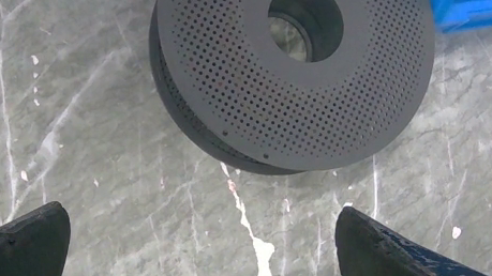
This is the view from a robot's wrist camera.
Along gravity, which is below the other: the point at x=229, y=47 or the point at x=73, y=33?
the point at x=73, y=33
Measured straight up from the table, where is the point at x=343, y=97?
roughly 6.7 centimetres
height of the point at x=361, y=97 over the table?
roughly 6.7 centimetres
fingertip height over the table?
roughly 19.6 centimetres
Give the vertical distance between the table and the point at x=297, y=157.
roughly 6.7 centimetres
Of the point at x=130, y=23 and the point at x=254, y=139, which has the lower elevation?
the point at x=130, y=23
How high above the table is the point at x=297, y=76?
roughly 6.6 centimetres
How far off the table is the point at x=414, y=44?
roughly 6.7 centimetres
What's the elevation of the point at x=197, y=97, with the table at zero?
roughly 6.6 centimetres
